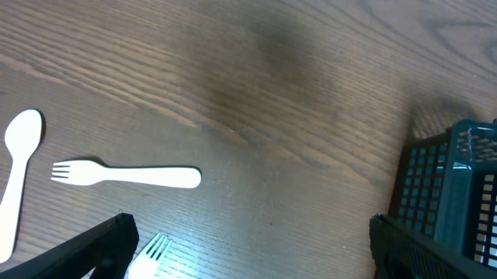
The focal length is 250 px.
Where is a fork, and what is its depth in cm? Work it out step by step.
Pixel: (83, 173)
Edges: (53, 172), (201, 175)
Apparent size = √((201 − 53)² + (175 − 172)²) = 148 px
True size ≈ 16.1 cm
Distance = focal length × true size ÷ apparent size = 250 × 16.1 ÷ 148 = 27.2 cm
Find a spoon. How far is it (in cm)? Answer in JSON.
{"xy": [23, 132], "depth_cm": 27.4}
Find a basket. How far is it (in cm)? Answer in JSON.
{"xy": [444, 196], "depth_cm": 24.0}
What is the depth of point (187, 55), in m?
0.311
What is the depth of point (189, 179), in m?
0.288
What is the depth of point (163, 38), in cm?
31.0
